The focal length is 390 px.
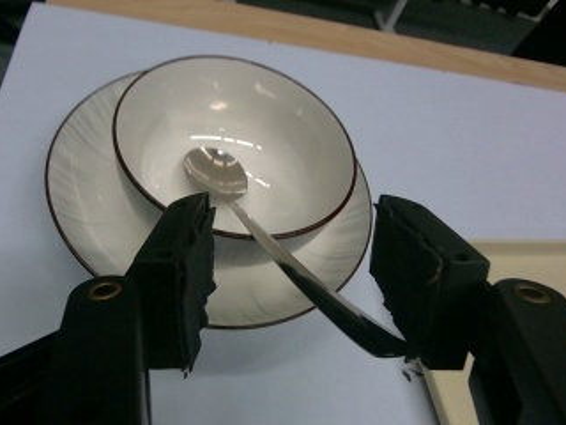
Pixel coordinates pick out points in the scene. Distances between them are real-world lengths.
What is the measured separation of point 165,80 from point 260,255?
0.334 feet

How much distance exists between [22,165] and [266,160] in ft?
0.47

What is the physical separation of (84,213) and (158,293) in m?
0.14

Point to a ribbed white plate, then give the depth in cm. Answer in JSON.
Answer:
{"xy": [82, 200], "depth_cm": 19.3}

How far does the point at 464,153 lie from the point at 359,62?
0.13 m

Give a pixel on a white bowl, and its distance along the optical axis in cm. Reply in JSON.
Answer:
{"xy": [232, 147], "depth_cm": 22.7}

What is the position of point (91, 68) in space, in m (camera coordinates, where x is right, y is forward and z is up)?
(-0.141, 0.272, 0.106)

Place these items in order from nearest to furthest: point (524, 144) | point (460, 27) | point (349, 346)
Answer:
1. point (349, 346)
2. point (524, 144)
3. point (460, 27)

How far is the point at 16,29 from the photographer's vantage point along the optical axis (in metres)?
1.05

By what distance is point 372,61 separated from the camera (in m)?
0.40

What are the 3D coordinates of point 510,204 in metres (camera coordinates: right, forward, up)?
(0.188, 0.330, 0.007)

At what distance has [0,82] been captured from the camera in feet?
3.30

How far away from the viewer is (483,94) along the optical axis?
427 millimetres

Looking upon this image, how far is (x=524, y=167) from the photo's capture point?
1.213 ft

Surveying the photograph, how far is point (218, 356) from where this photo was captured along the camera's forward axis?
18.5 centimetres

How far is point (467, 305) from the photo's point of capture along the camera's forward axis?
0.251 ft

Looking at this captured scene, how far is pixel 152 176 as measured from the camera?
20.0 cm

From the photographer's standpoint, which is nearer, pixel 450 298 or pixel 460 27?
pixel 450 298

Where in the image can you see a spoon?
(273, 243)

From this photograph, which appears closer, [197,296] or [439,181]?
[197,296]
